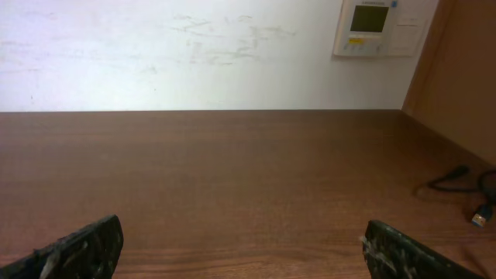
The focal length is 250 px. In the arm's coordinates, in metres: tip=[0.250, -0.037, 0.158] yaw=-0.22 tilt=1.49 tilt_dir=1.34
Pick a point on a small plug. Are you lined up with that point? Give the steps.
Small plug: at (483, 215)
Where the gripper would land if lowered vertically: below the image
Gap right in the image ≈ 0.330 m
Gap up in the image ≈ 0.182 m
Image right, in the arm's axes = (cos(yaw), sin(yaw)) = (cos(-0.22), sin(-0.22)) = (0.976, -0.218)
Image up, in the arm's axes = (-sin(yaw), cos(yaw)) = (0.218, 0.976)
Move = gap right × image right + gap up × image up = 0.330 × (0.976, -0.218) + 0.182 × (0.218, 0.976) = (0.362, 0.106) m
New position = tip + move = (0.250, -0.037) + (0.362, 0.106) = (0.612, 0.069) m
Distance to move = √(0.362² + 0.106²) = 0.377 m
Lined up (within 0.02 m)? 0.377 ≥ 0.02, so no
